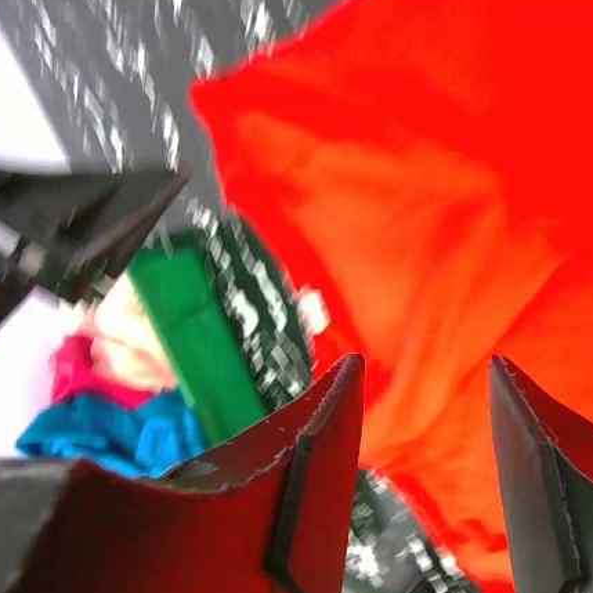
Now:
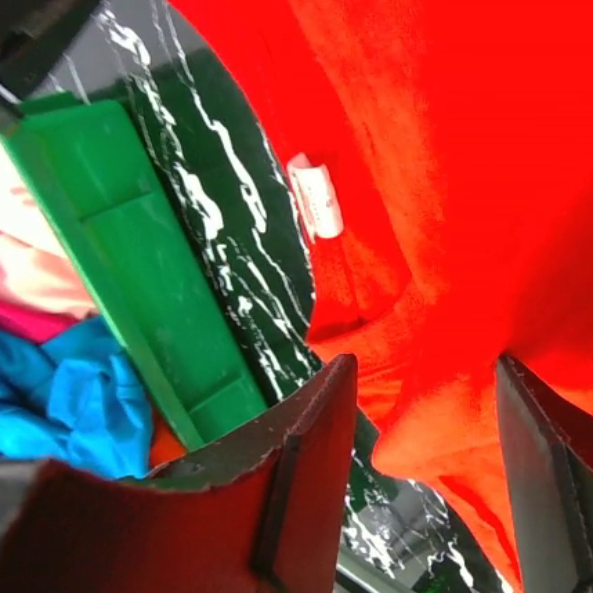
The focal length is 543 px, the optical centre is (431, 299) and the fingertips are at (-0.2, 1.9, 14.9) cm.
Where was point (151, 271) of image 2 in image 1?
[209, 358]
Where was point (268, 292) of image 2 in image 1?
[283, 370]
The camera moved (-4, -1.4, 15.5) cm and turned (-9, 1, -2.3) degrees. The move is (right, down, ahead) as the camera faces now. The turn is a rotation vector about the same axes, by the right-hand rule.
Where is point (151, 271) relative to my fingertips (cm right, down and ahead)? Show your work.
In image 1: (209, 358)
Lens distortion: small
With the camera's turn undone = (209, 358) rotated by (9, -1, 2.3) degrees = (198, 263)
Shift in x = 198 - 151 = 47 px
Pixels from centre = 198 - 431 = -233 px
Depth = (focal length × move right - pixels from centre × move ahead) / shift = (543 × (-4) - (-233) × 15.5) / 47 = (-2172 - (-3611.5)) / 47 = 1439.5 / 47 = 30.6 cm
Right of the camera = (x - centre x) × depth / focal length = (151 - 431) × 30.6 / 543 = -15.8 cm
Down from the camera = (y - centre y) × depth / focal length = (271 - 299) × 30.6 / 543 = -1.6 cm
Offset = (right, down, depth) - fingertips = (-15.8, -1.6, 30.6) - (-0.2, 1.9, 14.9) = (-15.6, -3.5, 15.7) cm
Between the fingers? no
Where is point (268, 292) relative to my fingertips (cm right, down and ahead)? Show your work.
In image 1: (283, 370)
Lens distortion: small, but the shift is too small to rely on once the turn is undone
Depth by eye ≈ 28.4 cm
Right of the camera = (x - centre x) × depth / focal length = (268 - 431) × 28.4 / 543 = -8.5 cm
Down from the camera = (y - centre y) × depth / focal length = (292 - 299) × 28.4 / 543 = -0.4 cm
Offset = (right, down, depth) - fingertips = (-8.5, -0.4, 28.4) - (-0.2, 1.9, 14.9) = (-8.3, -2.3, 13.5) cm
Between the fingers? no
